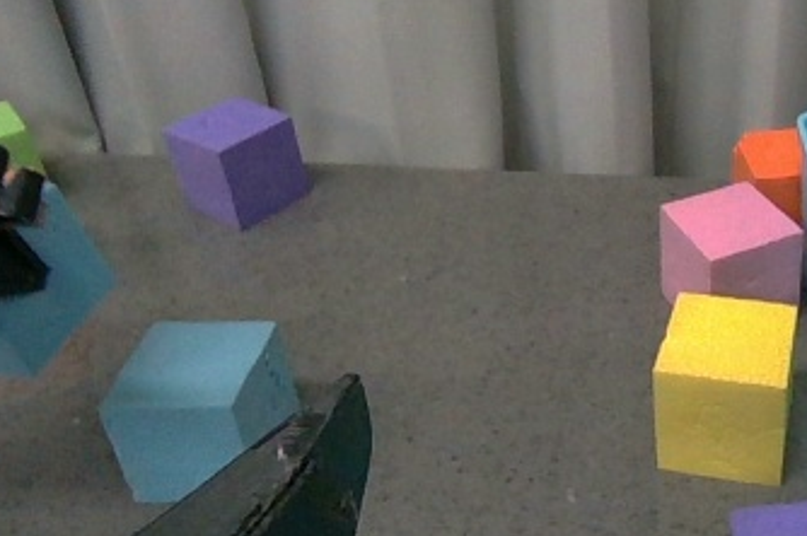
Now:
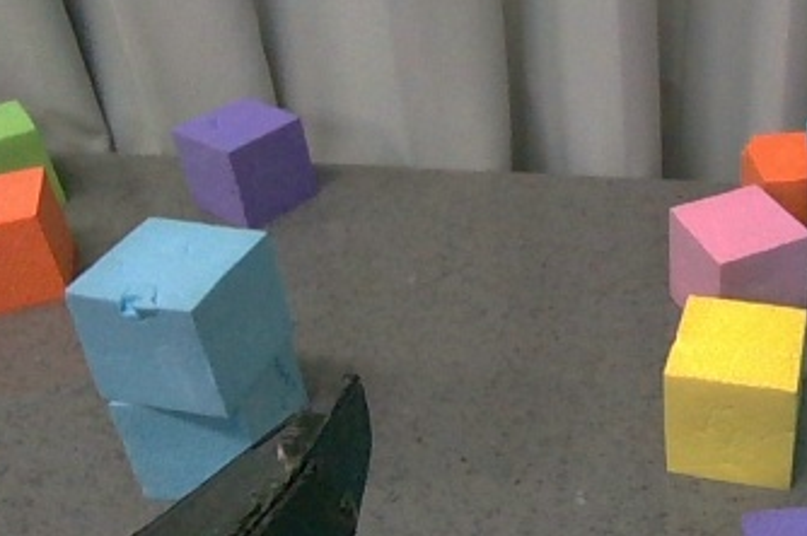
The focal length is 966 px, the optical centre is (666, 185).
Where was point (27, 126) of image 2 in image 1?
[18, 127]
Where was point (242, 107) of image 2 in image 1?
[234, 107]
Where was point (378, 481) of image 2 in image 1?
[368, 480]
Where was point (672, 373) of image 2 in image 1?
[662, 370]
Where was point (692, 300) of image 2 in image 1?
[682, 297]
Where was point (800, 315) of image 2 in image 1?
[791, 311]
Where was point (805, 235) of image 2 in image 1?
[796, 232]
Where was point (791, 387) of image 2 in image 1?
[781, 383]
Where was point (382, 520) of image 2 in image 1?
[373, 519]
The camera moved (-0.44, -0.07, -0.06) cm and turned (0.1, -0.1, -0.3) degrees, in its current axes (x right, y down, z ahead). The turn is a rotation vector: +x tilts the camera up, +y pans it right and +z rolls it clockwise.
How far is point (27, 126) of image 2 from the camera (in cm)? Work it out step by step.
Match in image 1: (18, 127)
Lens distortion: small
Corrected for the turn = (18, 127) rotated by (-0.1, 0.1, 0.3) degrees = (21, 125)
Parallax in x = 21 − 27 = -6 px, too small to triangulate
Depth ≈ 64.6 cm
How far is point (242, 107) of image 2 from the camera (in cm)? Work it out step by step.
Match in image 1: (234, 107)
Lens distortion: small
Corrected for the turn = (234, 107) rotated by (-0.1, 0.1, 0.3) degrees = (236, 107)
Parallax in x = 236 − 242 = -6 px, too small to triangulate
Depth ≈ 66.0 cm
